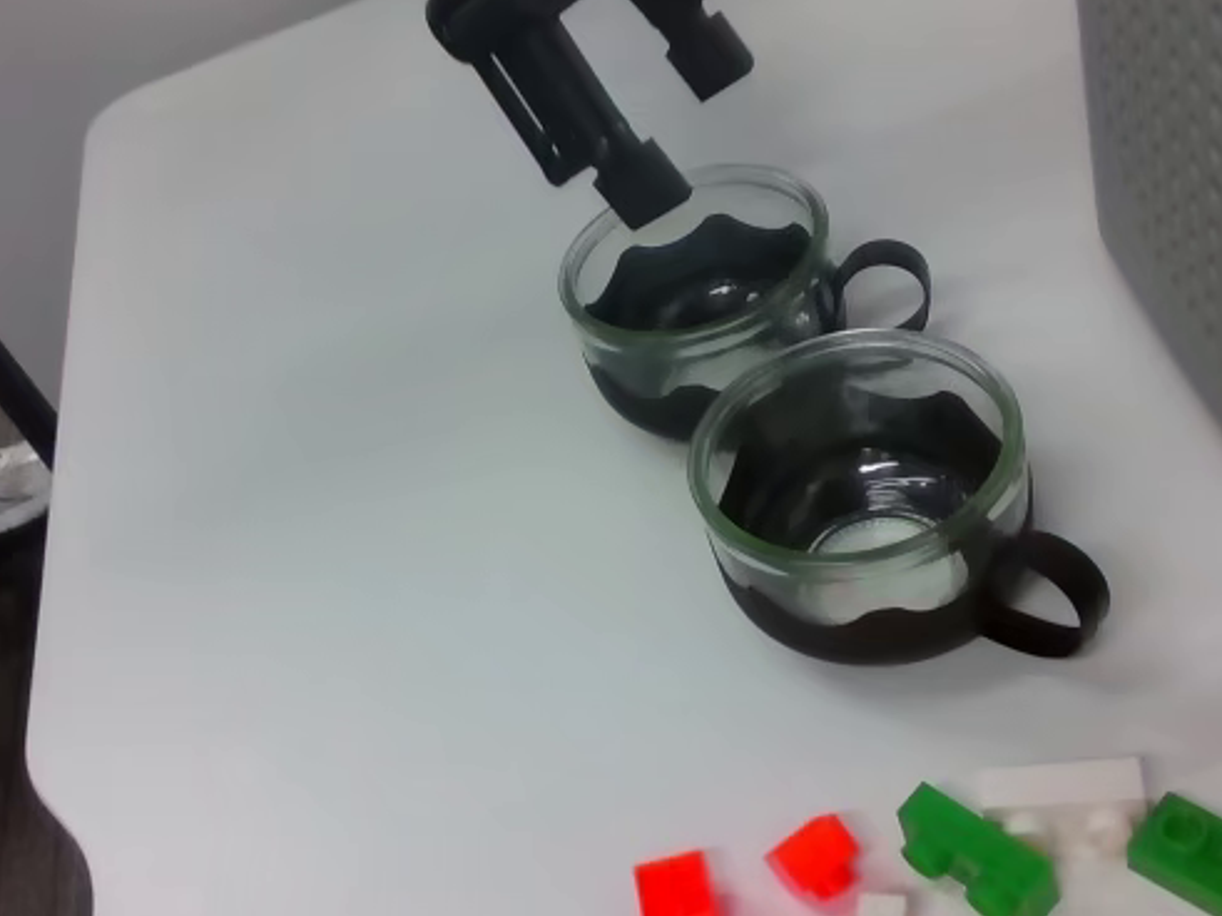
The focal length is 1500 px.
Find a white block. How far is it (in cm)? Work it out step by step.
Pixel: (1061, 807)
Endpoints: (1059, 766), (1066, 853)
Apparent size = sqrt((1066 - 1059)**2 + (853 - 766)**2) = 87 px
True size ~ 1.8 cm
Distance from the camera = focal length * true size / apparent size = 1500 * 1.8 / 87 = 31.0 cm
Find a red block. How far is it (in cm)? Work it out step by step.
Pixel: (817, 857)
Endpoints: (798, 832), (842, 893)
Apparent size = sqrt((842 - 798)**2 + (893 - 832)**2) = 75 px
True size ~ 1.5 cm
Distance from the camera = focal length * true size / apparent size = 1500 * 1.5 / 75 = 30.0 cm
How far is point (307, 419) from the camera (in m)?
0.492
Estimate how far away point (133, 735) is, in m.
0.422
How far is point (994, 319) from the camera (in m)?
0.422
